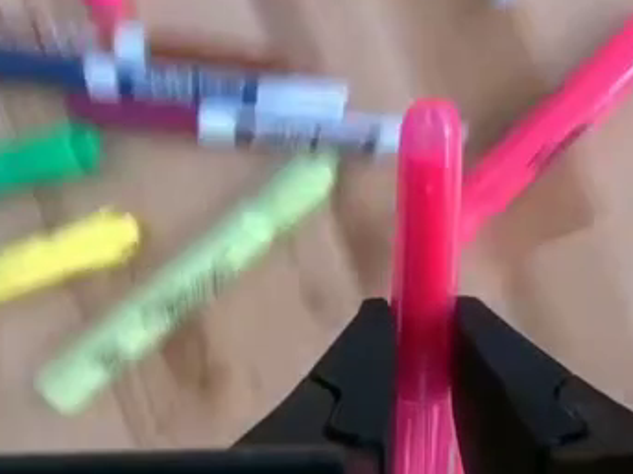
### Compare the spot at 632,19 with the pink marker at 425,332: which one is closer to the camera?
The pink marker at 425,332

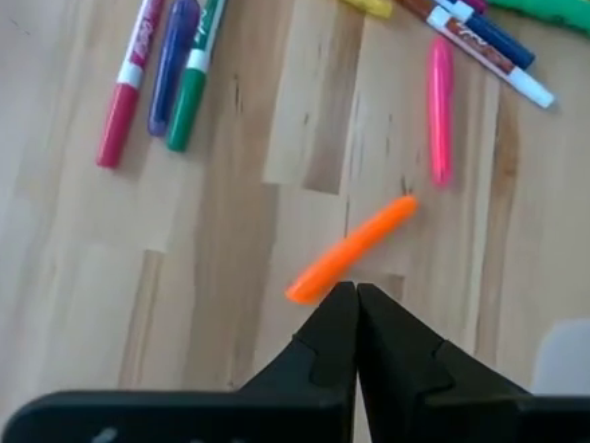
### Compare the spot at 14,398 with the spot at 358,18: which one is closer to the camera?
The spot at 14,398

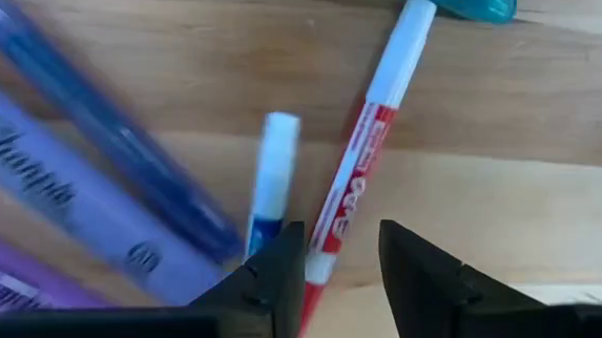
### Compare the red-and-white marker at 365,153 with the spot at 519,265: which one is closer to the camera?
The red-and-white marker at 365,153

